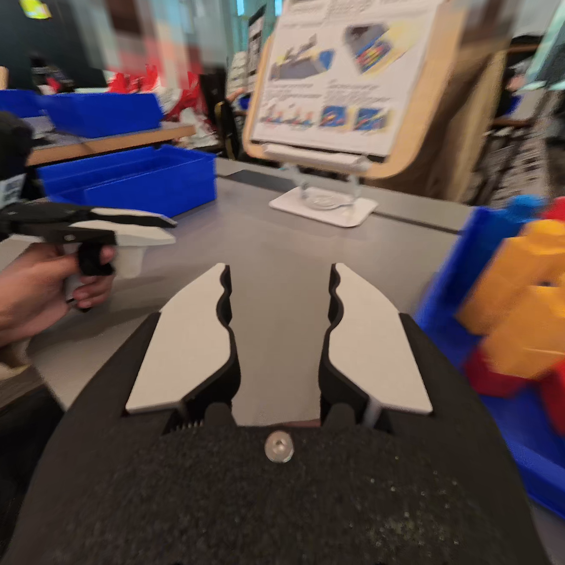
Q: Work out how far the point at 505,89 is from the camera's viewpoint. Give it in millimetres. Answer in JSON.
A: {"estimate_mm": 1467}
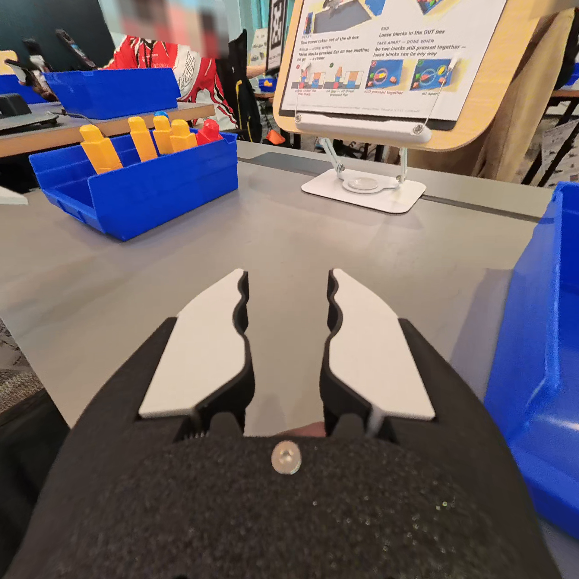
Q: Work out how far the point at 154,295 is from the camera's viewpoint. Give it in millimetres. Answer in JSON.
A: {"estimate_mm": 297}
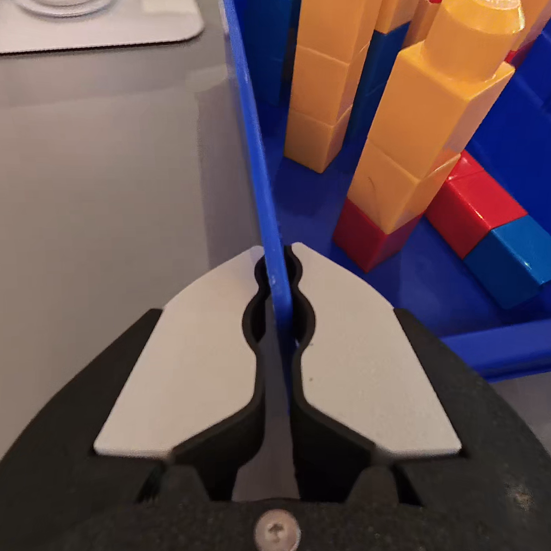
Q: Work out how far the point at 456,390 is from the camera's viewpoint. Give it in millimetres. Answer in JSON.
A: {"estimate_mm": 72}
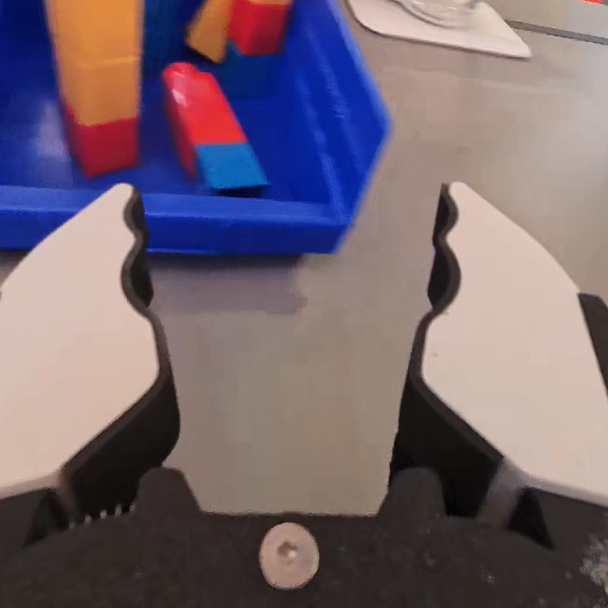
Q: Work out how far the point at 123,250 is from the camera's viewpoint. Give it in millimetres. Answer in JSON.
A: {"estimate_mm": 97}
